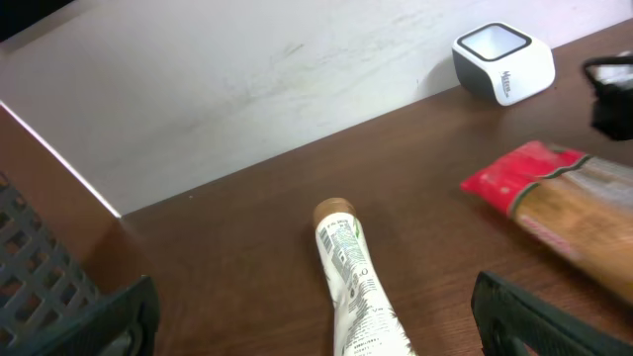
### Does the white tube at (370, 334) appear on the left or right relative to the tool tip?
Right

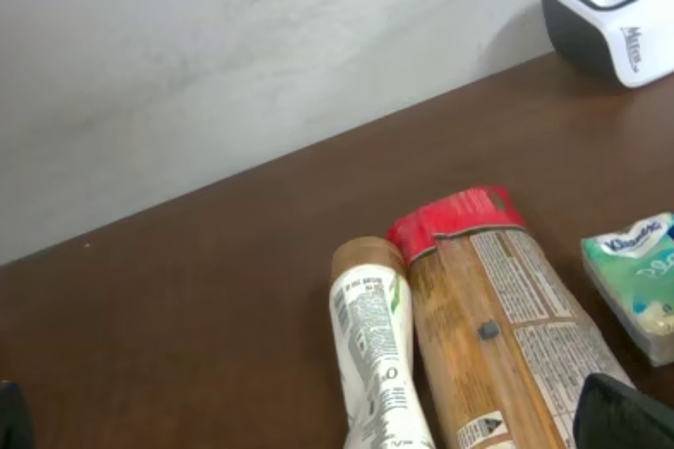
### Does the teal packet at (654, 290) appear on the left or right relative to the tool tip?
Right

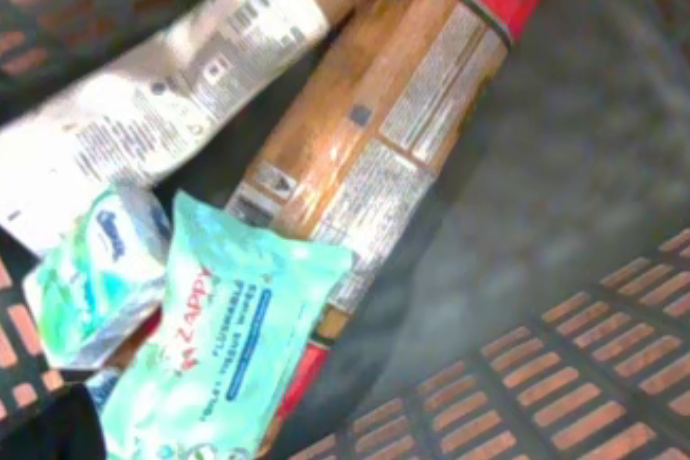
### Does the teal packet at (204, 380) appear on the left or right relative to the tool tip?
Left

